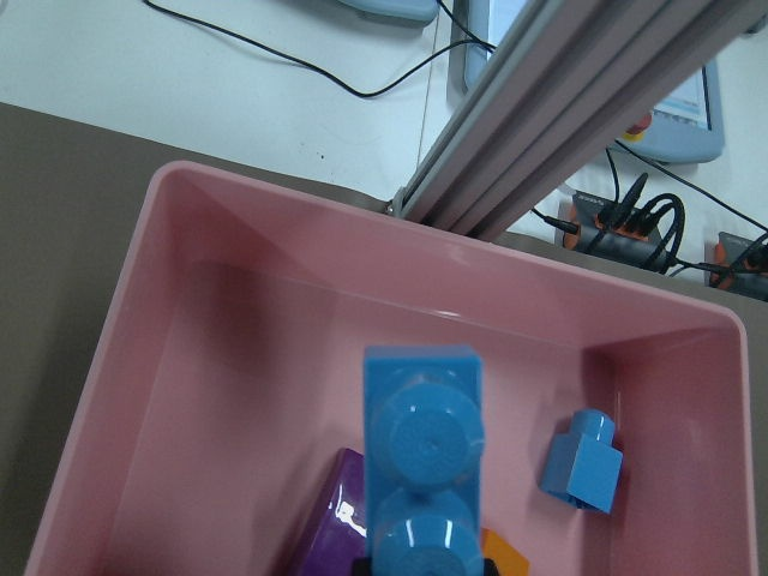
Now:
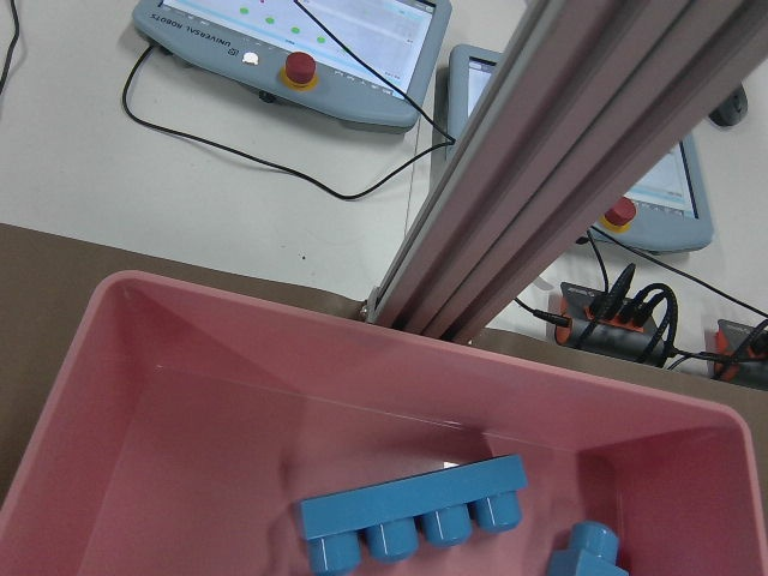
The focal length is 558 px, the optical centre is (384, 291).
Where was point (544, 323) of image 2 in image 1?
[553, 229]
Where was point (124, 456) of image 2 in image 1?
[170, 339]
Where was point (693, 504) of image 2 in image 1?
[685, 395]
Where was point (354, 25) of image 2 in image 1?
out of view
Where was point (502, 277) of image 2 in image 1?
[533, 182]
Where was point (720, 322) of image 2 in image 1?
[721, 234]
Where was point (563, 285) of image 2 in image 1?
[574, 192]
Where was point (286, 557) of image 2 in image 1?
[319, 430]
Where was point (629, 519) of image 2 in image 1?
[624, 407]
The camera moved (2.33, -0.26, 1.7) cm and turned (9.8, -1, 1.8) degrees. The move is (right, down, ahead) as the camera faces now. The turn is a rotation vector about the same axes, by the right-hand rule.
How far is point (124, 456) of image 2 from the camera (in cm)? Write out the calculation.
Match in image 1: (170, 339)
Lens distortion: small
Corrected for the turn = (170, 339) rotated by (-9.8, 1, -1.8) degrees = (178, 444)
Shift in x = 178 - 124 = 54 px
Pixels from centre = 178 - 384 = -206 px
Depth = (focal length * move right - pixels from centre * move ahead) / shift = (558 * 2.33 - (-206) * 1.7) / 54 = (1300.14 - (-350.2)) / 54 = 1650.34 / 54 = 30.6 cm
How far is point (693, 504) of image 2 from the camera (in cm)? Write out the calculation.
Match in image 1: (685, 395)
Lens distortion: small
Corrected for the turn = (685, 395) rotated by (-9.8, 1, -1.8) degrees = (717, 489)
Shift in x = 717 - 693 = 24 px
Pixels from centre = 717 - 384 = 333 px
Depth = (focal length * move right - pixels from centre * move ahead) / shift = (558 * 2.33 - 333 * 1.7) / 24 = (1300.14 - 566.1) / 24 = 734.04 / 24 = 30.6 cm
